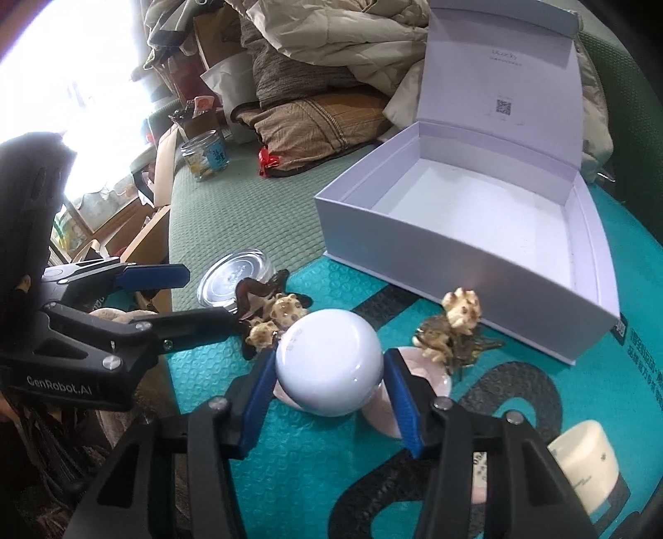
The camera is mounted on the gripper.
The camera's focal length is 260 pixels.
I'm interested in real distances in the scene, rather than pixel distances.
Kindly provide the distance between the spot at pixel (482,93) and the spot at pixel (395,137). Use a full sentence.
Answer: The Euclidean distance from the spot at pixel (482,93) to the spot at pixel (395,137) measures 0.142 metres.
At which pixel can you see a teal mat, and how far away, in meters?
Answer: (315,469), 0.118 metres
Where in the image do you see a red bow, and how far from the camera (in meters)?
Answer: (267,160), 0.342 metres
Would the spot at pixel (332,478) be farther from the viewpoint than the spot at pixel (495,333)? (yes/no)
Answer: no
